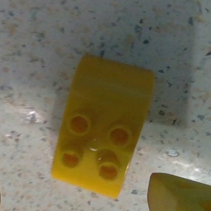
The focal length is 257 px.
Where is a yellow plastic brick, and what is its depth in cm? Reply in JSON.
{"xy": [102, 125], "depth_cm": 10.2}
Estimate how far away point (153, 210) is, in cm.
8.8
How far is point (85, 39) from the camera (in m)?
0.114
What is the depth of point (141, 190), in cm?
12.6
